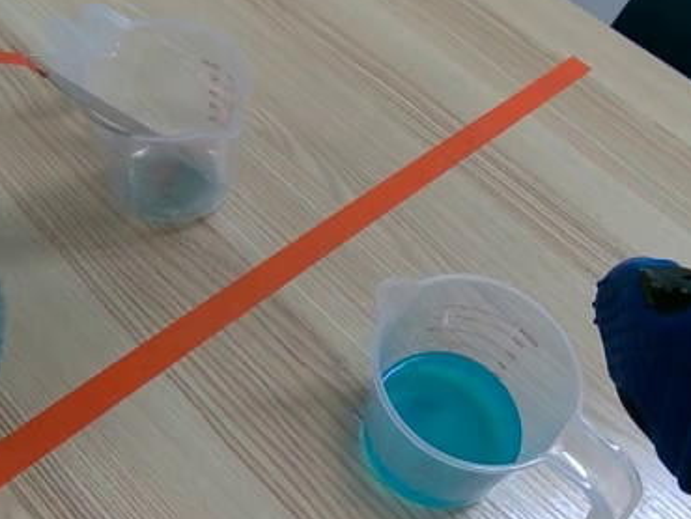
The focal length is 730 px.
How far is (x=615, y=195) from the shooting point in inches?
20.04

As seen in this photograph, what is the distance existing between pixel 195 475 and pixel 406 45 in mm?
368

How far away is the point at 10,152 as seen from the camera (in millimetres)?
458

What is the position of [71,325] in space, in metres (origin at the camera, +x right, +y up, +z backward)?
(-0.146, -0.036, -0.395)

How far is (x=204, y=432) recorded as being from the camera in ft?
1.215

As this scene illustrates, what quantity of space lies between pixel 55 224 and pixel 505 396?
0.274m

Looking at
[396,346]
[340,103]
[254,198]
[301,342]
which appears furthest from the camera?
[340,103]

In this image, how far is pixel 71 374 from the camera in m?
0.379

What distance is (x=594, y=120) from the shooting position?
553 mm

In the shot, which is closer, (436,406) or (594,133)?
(436,406)

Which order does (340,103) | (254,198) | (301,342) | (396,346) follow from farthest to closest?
1. (340,103)
2. (254,198)
3. (301,342)
4. (396,346)

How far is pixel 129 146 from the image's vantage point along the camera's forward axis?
16.19 inches

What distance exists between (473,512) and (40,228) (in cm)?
28.9

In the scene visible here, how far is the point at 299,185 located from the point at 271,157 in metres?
0.029

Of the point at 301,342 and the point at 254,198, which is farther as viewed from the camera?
the point at 254,198

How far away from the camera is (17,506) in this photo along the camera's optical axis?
0.338m

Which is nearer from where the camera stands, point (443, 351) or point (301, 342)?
point (443, 351)

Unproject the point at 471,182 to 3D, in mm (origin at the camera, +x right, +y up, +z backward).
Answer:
(86, 53, -497)

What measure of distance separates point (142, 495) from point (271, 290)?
13.3 cm

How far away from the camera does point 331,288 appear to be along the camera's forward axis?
431 millimetres

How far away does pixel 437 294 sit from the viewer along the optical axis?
0.341 metres

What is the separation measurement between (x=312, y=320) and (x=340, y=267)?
0.135 feet

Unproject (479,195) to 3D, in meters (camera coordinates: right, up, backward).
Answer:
(0.090, 0.043, -0.490)
